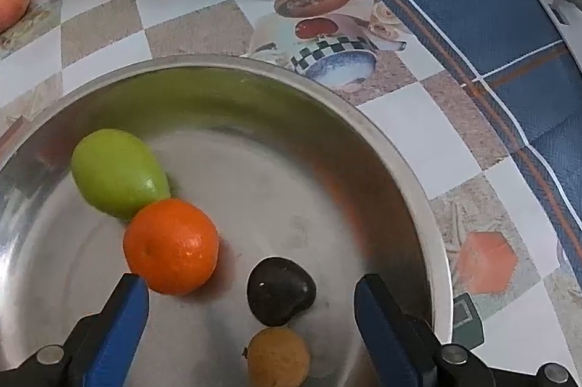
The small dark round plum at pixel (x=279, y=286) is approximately 2.6cm in width.
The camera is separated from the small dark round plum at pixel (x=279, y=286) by 14.0cm.
